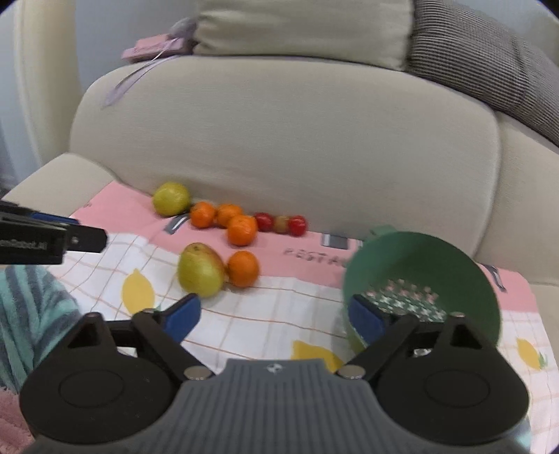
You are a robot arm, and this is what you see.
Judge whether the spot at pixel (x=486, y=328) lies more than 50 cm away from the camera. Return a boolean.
False
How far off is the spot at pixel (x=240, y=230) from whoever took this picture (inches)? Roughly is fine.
Approx. 14 in
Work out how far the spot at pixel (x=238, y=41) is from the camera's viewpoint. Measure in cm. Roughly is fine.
Approx. 36 cm
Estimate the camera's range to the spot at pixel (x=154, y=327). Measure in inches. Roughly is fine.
Approx. 3 in
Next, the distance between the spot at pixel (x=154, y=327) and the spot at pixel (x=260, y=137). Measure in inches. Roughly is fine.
Approx. 14 in
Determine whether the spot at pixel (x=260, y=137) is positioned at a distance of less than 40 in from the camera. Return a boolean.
True
